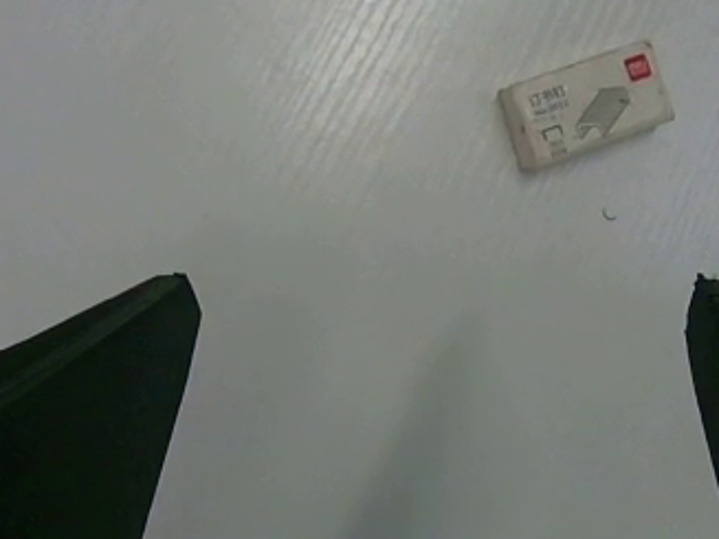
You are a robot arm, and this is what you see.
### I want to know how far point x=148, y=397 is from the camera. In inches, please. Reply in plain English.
Estimated at 5.5 inches.

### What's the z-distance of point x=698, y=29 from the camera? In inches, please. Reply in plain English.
It's 11.8 inches away.

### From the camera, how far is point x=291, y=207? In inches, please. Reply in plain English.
Maybe 11.5 inches.

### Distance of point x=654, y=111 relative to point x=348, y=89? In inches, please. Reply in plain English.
Looks like 4.2 inches.

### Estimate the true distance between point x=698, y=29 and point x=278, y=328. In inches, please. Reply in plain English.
I get 7.3 inches.

